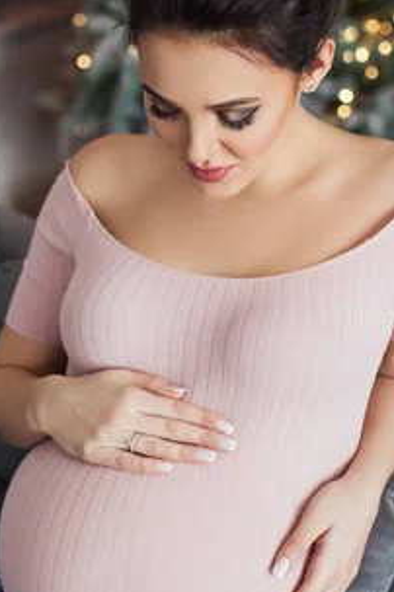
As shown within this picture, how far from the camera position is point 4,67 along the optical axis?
3.35 metres

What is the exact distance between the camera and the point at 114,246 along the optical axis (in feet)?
4.43

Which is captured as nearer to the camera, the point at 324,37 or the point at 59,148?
the point at 324,37

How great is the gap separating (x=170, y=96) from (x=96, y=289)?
224 millimetres

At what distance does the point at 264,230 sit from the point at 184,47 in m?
0.22

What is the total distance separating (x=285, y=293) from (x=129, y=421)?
0.62ft

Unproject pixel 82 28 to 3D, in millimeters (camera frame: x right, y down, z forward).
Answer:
(-250, -587, 2908)

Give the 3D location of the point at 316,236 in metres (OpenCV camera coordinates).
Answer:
(0.12, -0.06, 1.30)

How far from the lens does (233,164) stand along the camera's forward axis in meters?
1.26

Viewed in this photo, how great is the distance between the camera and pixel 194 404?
1279mm

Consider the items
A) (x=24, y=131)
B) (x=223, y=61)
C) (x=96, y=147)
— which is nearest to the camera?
(x=223, y=61)

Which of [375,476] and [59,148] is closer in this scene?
[375,476]

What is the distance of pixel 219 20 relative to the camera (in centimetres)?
117

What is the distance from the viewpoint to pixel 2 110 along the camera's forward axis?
3.39 m

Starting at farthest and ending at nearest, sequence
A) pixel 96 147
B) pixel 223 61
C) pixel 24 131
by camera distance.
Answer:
pixel 24 131
pixel 96 147
pixel 223 61

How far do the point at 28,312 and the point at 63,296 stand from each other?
0.16ft

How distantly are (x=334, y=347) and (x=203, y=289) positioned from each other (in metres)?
0.14

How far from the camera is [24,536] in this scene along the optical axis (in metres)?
1.31

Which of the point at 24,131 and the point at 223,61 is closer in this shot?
the point at 223,61

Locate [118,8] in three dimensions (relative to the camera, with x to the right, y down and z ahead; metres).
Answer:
(-0.16, -0.60, 2.77)

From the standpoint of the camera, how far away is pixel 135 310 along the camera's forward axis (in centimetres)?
131

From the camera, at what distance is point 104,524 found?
49.6 inches

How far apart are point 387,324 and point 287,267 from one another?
0.36ft
